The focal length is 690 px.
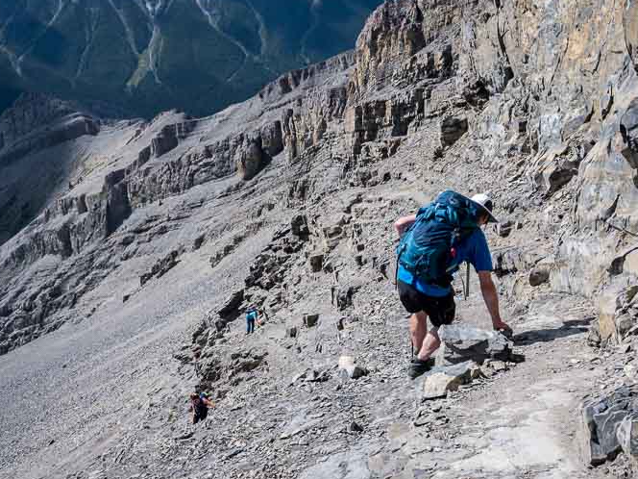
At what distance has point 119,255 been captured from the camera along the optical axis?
62.6 m

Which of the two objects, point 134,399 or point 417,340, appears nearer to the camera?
point 417,340

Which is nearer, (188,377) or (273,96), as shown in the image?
(188,377)

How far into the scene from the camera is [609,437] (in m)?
4.46

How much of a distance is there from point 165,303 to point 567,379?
36.5 metres

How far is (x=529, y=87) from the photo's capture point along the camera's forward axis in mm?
17881

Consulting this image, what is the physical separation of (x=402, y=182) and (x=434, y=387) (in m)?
19.1

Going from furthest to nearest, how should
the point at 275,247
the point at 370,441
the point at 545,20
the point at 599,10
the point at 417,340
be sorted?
the point at 275,247 > the point at 545,20 > the point at 599,10 > the point at 417,340 > the point at 370,441

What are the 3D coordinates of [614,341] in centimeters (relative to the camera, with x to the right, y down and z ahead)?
(260, 90, 614)

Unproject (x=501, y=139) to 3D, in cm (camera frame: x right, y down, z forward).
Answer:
(499, -273, 1909)

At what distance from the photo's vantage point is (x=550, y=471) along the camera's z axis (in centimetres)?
459

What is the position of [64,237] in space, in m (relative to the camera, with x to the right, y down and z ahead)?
(-26.11, -0.25, 70.99)

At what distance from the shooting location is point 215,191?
205 ft

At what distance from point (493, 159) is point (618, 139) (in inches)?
407

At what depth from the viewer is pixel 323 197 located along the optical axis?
30818 millimetres

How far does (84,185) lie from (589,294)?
76.2 metres

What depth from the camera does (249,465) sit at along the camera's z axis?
7.11 m

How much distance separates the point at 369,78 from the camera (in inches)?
1555

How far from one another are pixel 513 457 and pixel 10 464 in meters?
25.9

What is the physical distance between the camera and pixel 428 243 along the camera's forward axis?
6.82 meters

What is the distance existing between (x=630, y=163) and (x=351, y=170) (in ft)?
79.5

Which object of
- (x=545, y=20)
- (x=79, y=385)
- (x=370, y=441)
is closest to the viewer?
(x=370, y=441)

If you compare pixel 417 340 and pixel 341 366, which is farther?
pixel 341 366
